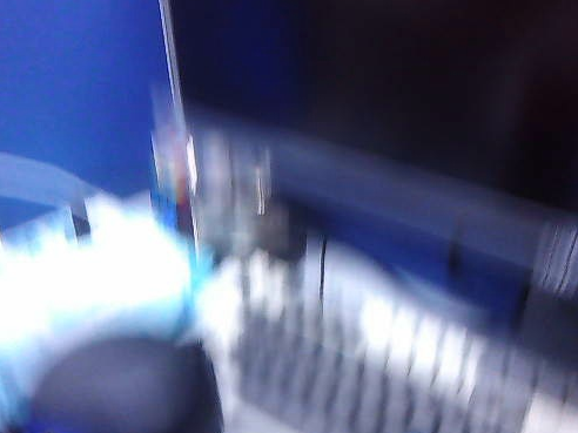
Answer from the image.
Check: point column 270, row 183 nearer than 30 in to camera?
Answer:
Yes.
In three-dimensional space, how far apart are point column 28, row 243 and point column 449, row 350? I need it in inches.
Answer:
Approximately 18.5 in.
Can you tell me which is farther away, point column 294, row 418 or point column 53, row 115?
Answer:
Point column 53, row 115.
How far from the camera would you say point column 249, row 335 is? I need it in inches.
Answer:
Approximately 17.7 in.
